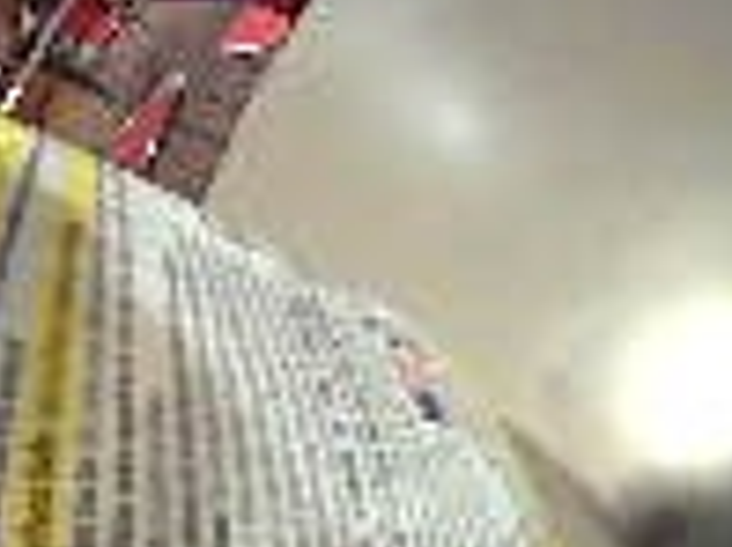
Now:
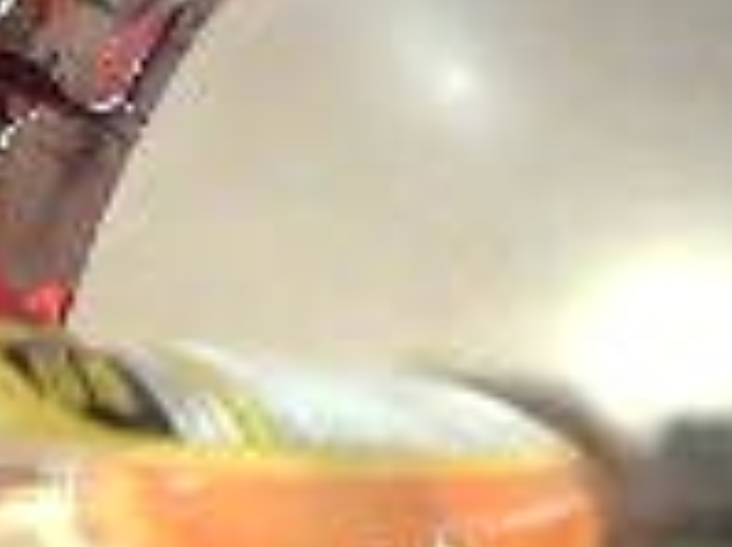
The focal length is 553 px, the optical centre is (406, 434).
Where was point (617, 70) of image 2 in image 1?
[665, 172]
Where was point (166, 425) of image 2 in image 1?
moved
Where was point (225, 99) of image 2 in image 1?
[269, 209]
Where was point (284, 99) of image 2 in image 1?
[332, 210]
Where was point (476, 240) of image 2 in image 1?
[554, 357]
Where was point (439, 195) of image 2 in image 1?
[510, 312]
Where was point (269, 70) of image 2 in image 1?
[310, 178]
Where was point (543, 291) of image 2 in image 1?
[626, 407]
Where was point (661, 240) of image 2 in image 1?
out of view
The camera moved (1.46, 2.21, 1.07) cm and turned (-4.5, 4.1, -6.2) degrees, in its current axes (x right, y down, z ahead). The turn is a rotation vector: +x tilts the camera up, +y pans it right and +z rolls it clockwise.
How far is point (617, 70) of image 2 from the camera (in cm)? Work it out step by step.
In image 1: (665, 172)
Lens distortion: too large to triangulate
Estimated depth: about 13.0 cm
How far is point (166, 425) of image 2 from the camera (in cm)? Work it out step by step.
In image 1: it moved, so can't triangulate
Estimated depth: about 5.4 cm
